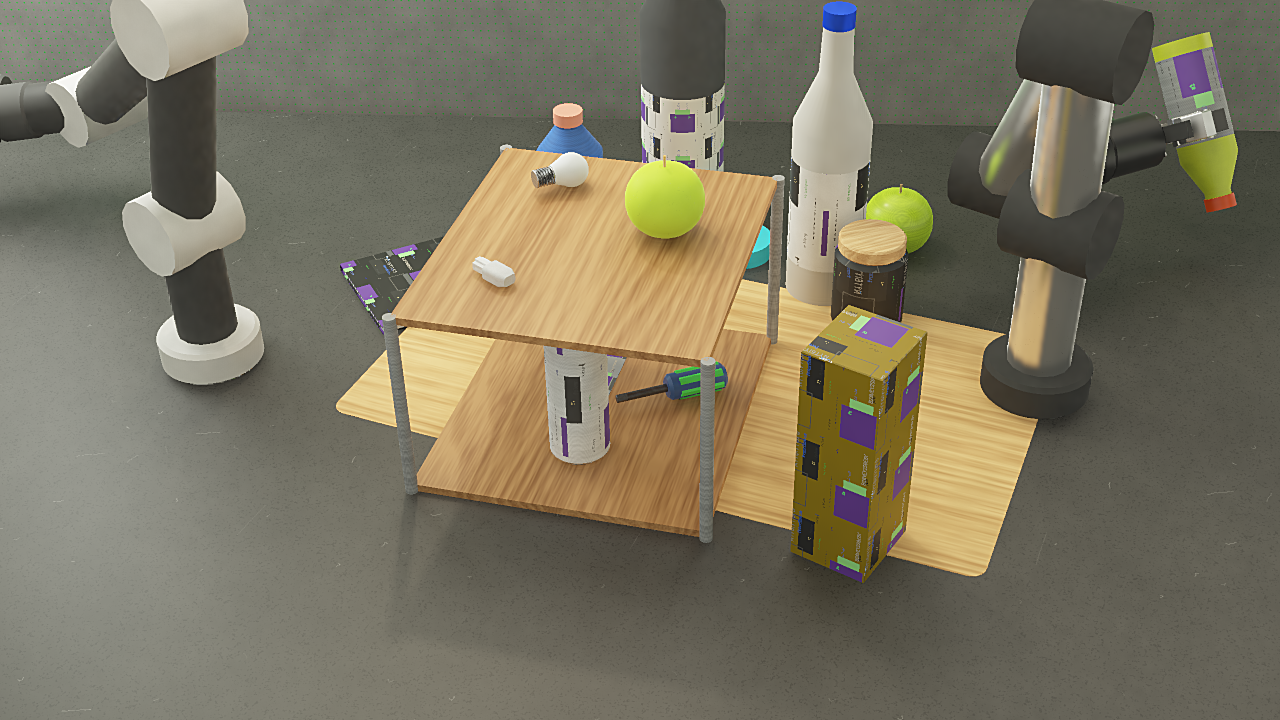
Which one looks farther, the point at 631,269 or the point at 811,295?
the point at 811,295

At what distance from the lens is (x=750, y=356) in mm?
1489

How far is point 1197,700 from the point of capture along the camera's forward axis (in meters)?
1.14

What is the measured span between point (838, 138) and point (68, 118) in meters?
0.82

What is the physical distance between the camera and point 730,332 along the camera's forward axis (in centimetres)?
152.2

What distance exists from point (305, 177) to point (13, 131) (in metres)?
0.32

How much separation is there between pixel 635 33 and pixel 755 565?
825mm

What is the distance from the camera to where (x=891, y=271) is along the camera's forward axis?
147.6 cm

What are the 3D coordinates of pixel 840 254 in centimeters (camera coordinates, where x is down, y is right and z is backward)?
(-10.1, 19.1, -149.4)

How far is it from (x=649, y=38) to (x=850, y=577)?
619 millimetres

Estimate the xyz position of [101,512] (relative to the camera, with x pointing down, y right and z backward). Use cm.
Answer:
(13.0, -45.9, -133.4)

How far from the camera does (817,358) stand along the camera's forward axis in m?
1.16

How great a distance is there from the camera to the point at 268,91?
6.396 feet

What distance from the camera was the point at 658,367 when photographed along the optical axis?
1477 mm

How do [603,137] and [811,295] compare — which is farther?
[603,137]

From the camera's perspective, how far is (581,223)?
135.6cm

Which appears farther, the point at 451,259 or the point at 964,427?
the point at 964,427

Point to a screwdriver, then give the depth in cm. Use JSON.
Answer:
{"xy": [679, 384], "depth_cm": 142.0}

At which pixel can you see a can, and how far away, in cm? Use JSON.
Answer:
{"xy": [577, 404], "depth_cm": 131.9}
